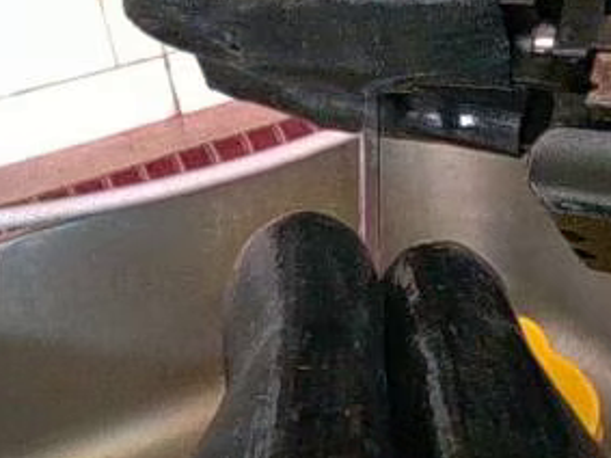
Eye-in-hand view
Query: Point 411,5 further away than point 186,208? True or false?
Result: False
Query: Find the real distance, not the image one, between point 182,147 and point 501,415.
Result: 418 millimeters
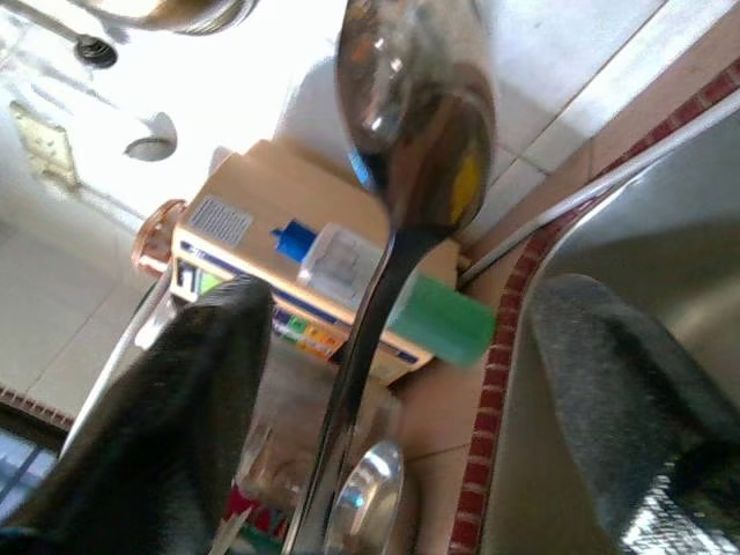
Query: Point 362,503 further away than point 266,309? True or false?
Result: True
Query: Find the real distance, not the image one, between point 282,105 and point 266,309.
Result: 447 millimeters
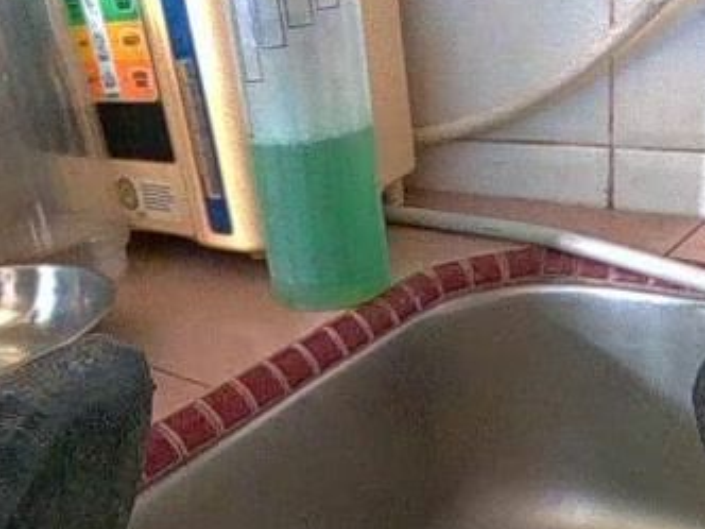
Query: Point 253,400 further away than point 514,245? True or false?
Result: False
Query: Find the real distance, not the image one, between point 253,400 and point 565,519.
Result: 197 millimeters
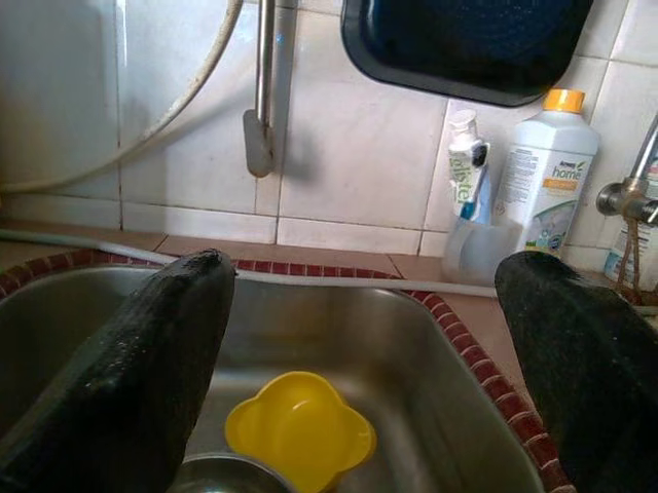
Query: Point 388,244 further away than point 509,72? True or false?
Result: True
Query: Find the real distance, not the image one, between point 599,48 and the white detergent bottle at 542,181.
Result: 194 millimeters
